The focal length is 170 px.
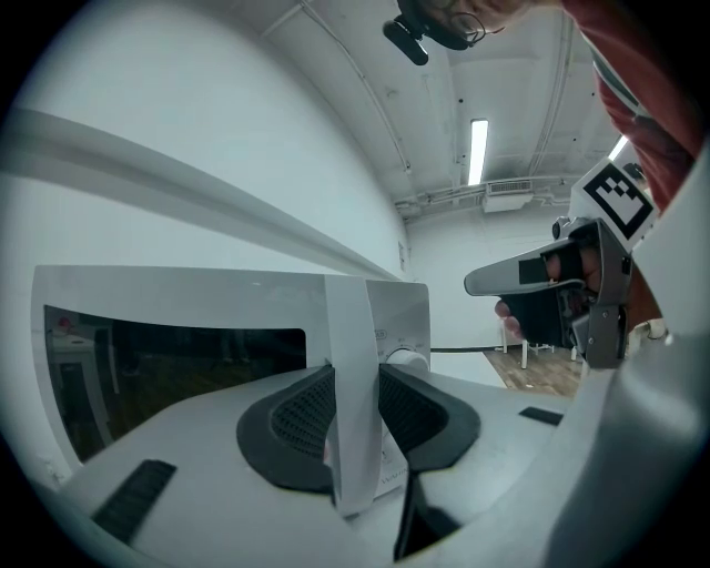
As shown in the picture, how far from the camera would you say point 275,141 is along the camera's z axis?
72.3cm

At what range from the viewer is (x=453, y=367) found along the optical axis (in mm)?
521

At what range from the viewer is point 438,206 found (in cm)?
334.7

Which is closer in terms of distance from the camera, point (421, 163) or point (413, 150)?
point (413, 150)

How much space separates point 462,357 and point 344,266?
1.19 m

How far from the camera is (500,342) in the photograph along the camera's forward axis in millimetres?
2527

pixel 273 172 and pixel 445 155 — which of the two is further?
pixel 445 155

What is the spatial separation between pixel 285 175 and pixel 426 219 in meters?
3.66

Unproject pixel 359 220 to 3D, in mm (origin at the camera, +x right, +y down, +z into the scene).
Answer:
(31, -620, 1598)

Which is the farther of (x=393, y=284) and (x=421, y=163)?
(x=421, y=163)

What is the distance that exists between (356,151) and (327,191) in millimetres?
1126

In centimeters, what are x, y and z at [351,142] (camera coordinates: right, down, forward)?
(-6.8, -165.8, 163.8)

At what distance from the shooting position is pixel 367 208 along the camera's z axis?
1.83 meters

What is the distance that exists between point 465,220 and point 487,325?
2288mm

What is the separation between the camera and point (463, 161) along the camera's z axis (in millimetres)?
2126

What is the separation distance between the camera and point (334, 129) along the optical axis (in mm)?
1322

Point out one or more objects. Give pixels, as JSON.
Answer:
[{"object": "dark window", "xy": [165, 366]}, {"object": "white vertical door handle", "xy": [352, 333]}]

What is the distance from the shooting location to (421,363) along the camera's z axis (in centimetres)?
12.0
